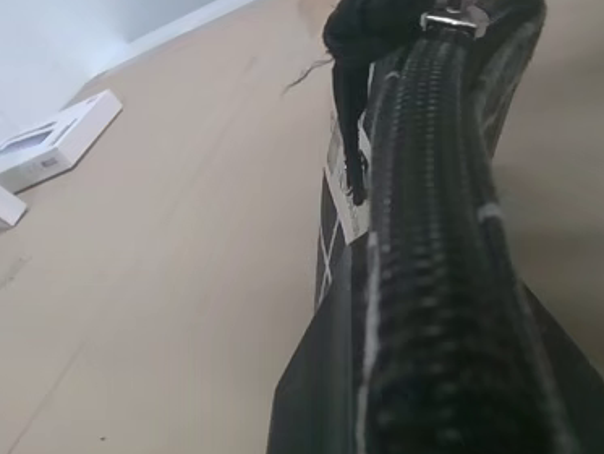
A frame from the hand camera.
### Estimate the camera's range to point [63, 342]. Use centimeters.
around 32.7 cm

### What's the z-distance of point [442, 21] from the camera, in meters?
around 0.088 m

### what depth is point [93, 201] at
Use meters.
around 0.467 m

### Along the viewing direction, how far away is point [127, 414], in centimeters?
around 25.2 cm

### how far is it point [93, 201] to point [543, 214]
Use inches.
around 13.7 in

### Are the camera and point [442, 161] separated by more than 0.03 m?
yes

